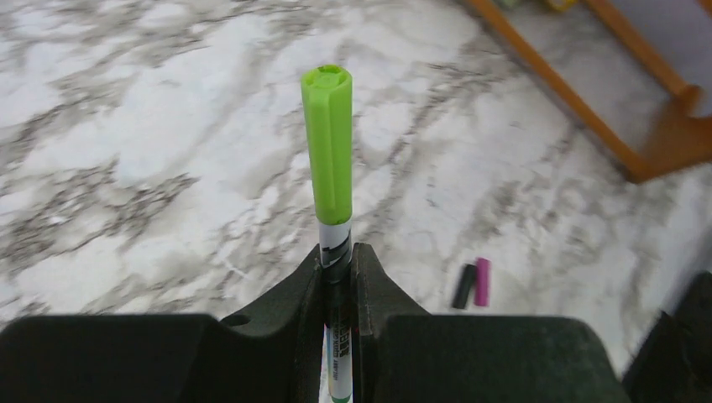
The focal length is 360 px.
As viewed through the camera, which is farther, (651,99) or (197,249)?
(651,99)

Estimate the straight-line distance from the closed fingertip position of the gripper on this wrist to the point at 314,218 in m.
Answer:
0.150

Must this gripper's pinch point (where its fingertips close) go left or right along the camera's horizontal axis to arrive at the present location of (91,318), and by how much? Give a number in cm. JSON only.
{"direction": "left", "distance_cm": 1.8}

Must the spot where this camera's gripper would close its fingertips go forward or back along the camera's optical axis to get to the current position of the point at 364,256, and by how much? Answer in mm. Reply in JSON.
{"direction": "back", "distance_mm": 26}

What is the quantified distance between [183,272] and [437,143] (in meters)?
0.248

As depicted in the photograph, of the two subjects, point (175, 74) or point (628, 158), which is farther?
point (628, 158)

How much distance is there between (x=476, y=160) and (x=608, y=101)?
0.227m

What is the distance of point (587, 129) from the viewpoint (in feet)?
1.411

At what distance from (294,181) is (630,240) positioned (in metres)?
0.375

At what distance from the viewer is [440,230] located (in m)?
0.330

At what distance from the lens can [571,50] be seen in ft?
1.491

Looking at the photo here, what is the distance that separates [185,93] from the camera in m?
0.292

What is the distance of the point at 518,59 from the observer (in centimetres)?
42.7

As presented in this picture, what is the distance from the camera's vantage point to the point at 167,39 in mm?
299

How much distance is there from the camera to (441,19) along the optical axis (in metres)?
0.405

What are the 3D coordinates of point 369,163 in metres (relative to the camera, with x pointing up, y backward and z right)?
(0.038, -0.326, 0.009)

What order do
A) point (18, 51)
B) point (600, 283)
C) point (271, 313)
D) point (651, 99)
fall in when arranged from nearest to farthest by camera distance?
point (271, 313) → point (18, 51) → point (600, 283) → point (651, 99)

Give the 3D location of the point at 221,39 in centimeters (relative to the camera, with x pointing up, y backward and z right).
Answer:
(14.5, -31.4, -12.0)

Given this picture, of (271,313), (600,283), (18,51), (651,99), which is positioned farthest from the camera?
(651,99)

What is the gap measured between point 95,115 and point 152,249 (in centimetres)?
11.0

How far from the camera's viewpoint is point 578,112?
410 millimetres

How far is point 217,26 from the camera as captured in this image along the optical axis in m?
0.317

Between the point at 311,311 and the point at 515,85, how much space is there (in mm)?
411

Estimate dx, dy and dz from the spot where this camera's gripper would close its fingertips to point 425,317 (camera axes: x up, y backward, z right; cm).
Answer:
(0.8, 11.5, 1.3)

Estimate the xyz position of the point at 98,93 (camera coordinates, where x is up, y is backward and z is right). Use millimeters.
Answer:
(84, -270, -196)

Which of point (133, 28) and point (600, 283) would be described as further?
point (600, 283)
